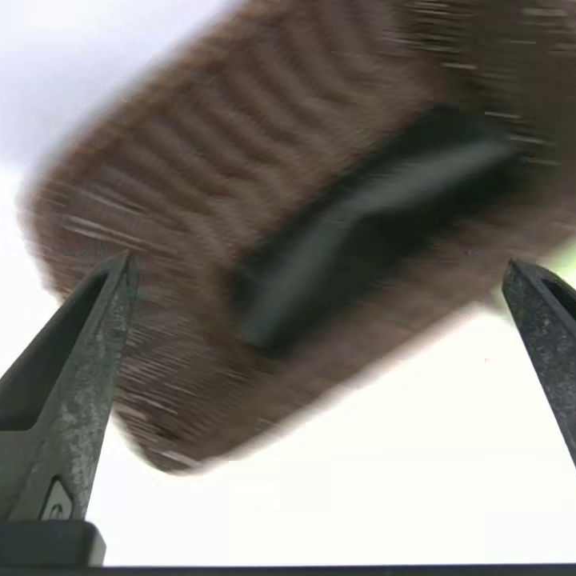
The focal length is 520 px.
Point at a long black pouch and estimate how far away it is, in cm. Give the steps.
Position in the image: (368, 224)
Edges: (335, 180), (398, 268)
Span in the image = √((398 − 335)² + (268 − 180)²) = 108 px
Physical span ≈ 6.8 cm
Distance = focal length × physical span / span in the image = 520 × 6.8 / 108 = 32.7 cm
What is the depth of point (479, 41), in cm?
28.0
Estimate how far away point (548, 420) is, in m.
0.294
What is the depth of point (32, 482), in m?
0.068
